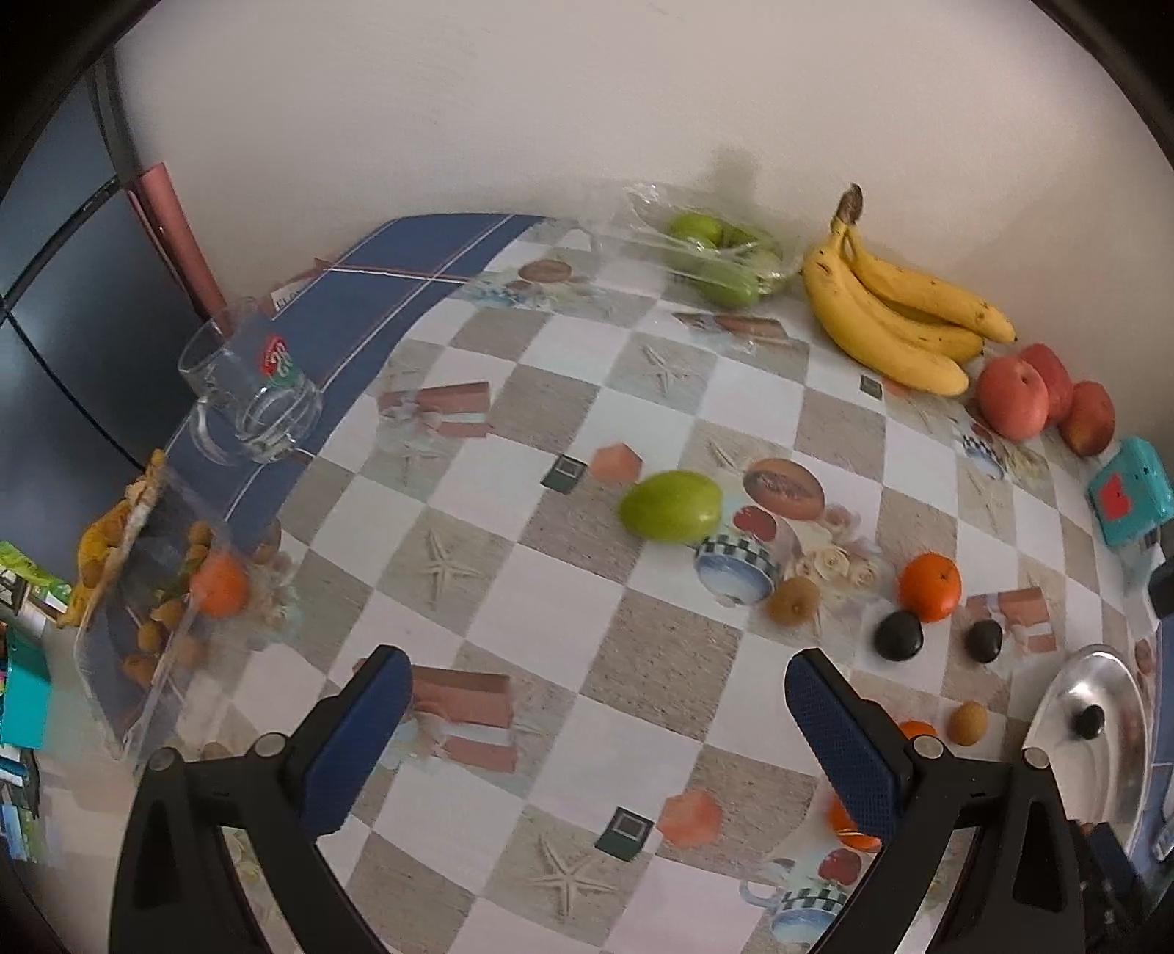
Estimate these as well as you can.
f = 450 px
Query: Depth reading at the small brown fruit at (x=792, y=604)?
A. 36.9 centimeters B. 65.7 centimeters C. 117.0 centimeters D. 20.8 centimeters
Result: D
Query: Can you tell how far the green fruit at (x=674, y=505) is from the camera?
A. 12.5 centimeters B. 7.0 centimeters C. 22.2 centimeters
Result: C
Query: 2 centimeters of clearance, enough for the green fruit at (x=674, y=505)?
A. Yes B. No
Result: B
Query: What's the range from the camera to the orange at (x=931, y=581)?
A. 4.9 centimeters B. 9.7 centimeters C. 38.6 centimeters D. 19.4 centimeters
Result: D
Query: Please tell me how long the green fruit at (x=674, y=505) is.
A. 5.3 centimeters B. 9.4 centimeters C. 3.0 centimeters
Result: A
